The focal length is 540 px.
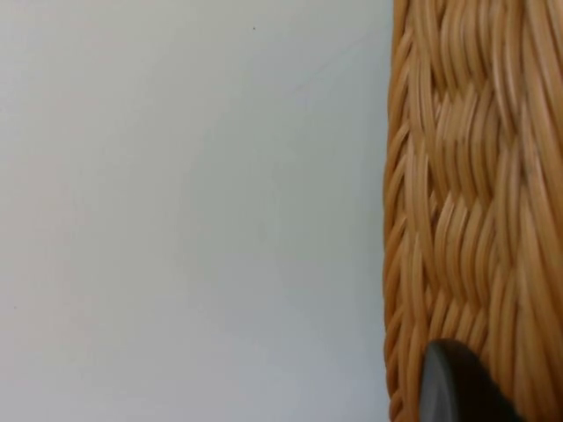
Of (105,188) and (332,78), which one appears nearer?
(105,188)

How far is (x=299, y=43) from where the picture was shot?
311 millimetres

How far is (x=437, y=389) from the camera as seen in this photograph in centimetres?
10.7

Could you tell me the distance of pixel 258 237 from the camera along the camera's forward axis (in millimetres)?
297

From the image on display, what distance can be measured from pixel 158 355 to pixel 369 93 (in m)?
0.196

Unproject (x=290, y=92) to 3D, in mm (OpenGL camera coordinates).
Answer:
(3, 73, -307)

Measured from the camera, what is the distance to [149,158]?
271 mm

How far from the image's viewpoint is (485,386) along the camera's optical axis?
95 millimetres

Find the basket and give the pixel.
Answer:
(476, 194)

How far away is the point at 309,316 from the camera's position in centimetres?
31.1

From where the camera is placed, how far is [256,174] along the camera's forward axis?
11.70 inches

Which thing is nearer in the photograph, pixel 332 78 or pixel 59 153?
pixel 59 153

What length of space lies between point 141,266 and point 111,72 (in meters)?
0.096

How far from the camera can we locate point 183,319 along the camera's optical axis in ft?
0.910

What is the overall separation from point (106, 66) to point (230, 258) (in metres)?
0.114

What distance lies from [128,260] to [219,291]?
50 millimetres

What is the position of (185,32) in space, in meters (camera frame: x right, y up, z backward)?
(-0.052, 0.098, -0.282)

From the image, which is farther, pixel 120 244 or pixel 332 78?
pixel 332 78
